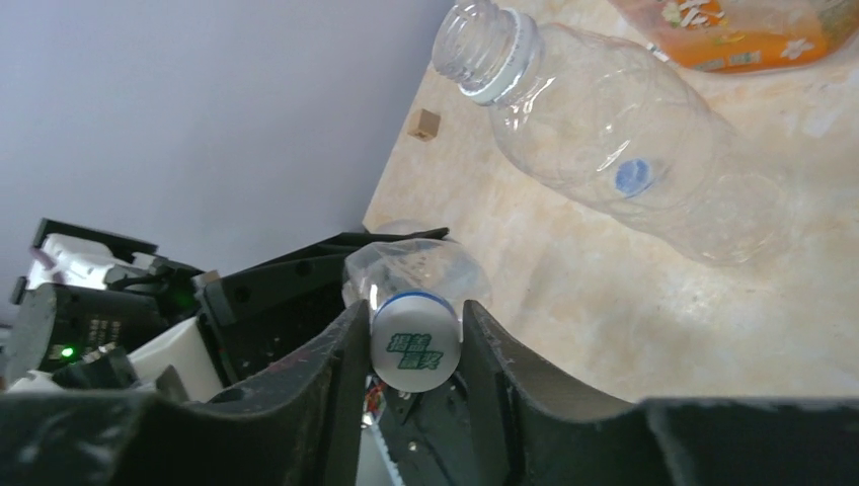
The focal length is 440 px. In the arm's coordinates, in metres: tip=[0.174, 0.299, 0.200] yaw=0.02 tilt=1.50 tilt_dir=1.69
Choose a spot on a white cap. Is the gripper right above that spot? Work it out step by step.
White cap: at (415, 328)
Going straight down, the gripper lands at: (418, 306)
Gap right in the picture ≈ 0.005 m
Gap up in the picture ≈ -0.010 m
Picture right, in the arm's axes = (cos(yaw), sin(yaw)) = (cos(0.02), sin(0.02)) = (1.000, 0.020)
Picture up, in the arm's axes = (-sin(yaw), cos(yaw)) = (-0.020, 1.000)
Move = gap right × picture right + gap up × picture up = 0.005 × (1.000, 0.020) + (-0.010) × (-0.020, 1.000) = (0.005, -0.010) m
Goal = tip + move = (0.174, 0.299) + (0.005, -0.010) = (0.179, 0.289) m
Length of the move = √(0.005² + (-0.010)²) = 0.011 m
Lined up (within 0.02 m)? 0.011 < 0.02, so yes
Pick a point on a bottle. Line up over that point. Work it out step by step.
Bottle: at (607, 129)
Going straight down, the gripper lands at: (418, 306)
Gap right in the picture ≈ 0.064 m
Gap up in the picture ≈ 0.052 m
Picture right, in the arm's axes = (cos(yaw), sin(yaw)) = (cos(0.02), sin(0.02)) = (1.000, 0.020)
Picture up, in the arm's axes = (-sin(yaw), cos(yaw)) = (-0.020, 1.000)
Move = gap right × picture right + gap up × picture up = 0.064 × (1.000, 0.020) + 0.052 × (-0.020, 1.000) = (0.063, 0.053) m
Goal = tip + move = (0.174, 0.299) + (0.063, 0.053) = (0.237, 0.352) m
Length of the move = √(0.063² + 0.053²) = 0.082 m
Lined up to begin with (within 0.02 m)? 0.082 ≥ 0.02, so no
